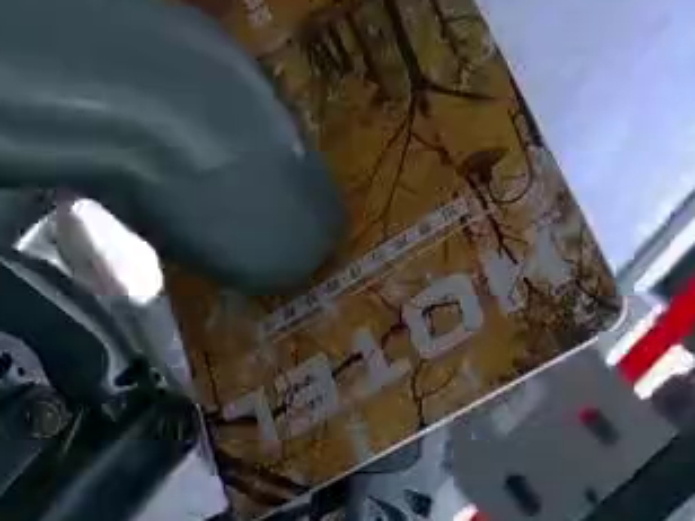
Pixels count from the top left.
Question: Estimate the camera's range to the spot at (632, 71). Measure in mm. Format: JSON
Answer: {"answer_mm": 2363}

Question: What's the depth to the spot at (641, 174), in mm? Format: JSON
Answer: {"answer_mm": 2743}

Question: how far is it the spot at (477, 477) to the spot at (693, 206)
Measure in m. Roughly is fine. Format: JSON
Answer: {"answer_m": 2.37}

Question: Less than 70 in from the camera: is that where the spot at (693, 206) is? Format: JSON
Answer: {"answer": false}

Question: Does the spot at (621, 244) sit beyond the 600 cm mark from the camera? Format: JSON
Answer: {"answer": false}

